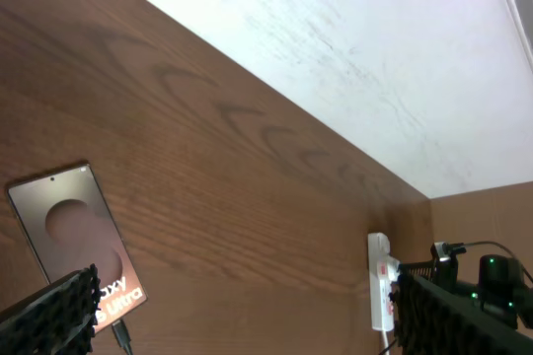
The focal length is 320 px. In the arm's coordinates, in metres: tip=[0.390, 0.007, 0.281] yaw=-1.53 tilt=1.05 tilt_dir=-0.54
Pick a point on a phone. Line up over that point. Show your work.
Phone: pixel (58, 202)
Where the gripper would land: (33, 291)
Gap right in the image ≈ 0.002 m
Gap up in the image ≈ 0.083 m
Image right, in the arm's axes = (cos(yaw), sin(yaw)) = (cos(-1.53), sin(-1.53)) = (0.041, -0.999)
Image up, in the arm's axes = (-sin(yaw), cos(yaw)) = (0.999, 0.041)
Move = gap right × image right + gap up × image up = 0.002 × (0.041, -0.999) + 0.083 × (0.999, 0.041) = (0.083, 0.001) m
Goal = tip + move = (0.390, 0.007) + (0.083, 0.001) = (0.473, 0.008) m
Distance to move = √(0.083² + 0.001²) = 0.083 m
Already lined up (within 0.02 m)? 0.083 ≥ 0.02, so no
